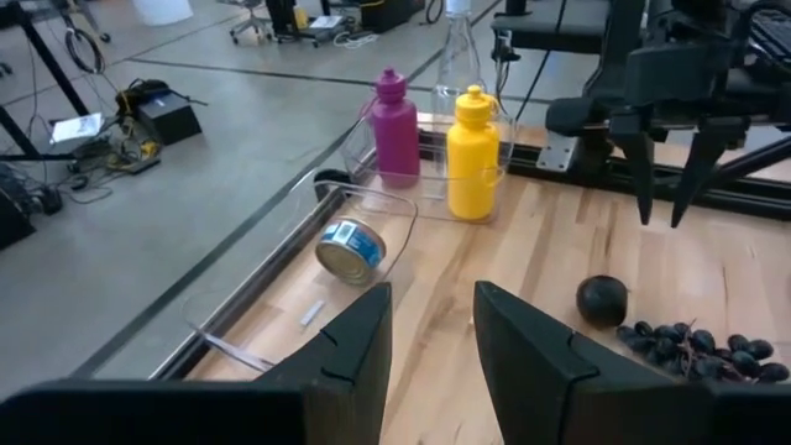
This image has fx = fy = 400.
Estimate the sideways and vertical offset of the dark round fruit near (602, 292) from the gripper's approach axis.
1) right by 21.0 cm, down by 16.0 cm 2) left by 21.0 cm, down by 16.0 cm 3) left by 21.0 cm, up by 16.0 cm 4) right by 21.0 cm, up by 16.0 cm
1) right by 21.0 cm, down by 16.0 cm
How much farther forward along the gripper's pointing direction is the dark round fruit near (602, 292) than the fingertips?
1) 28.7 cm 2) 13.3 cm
1) 28.7 cm
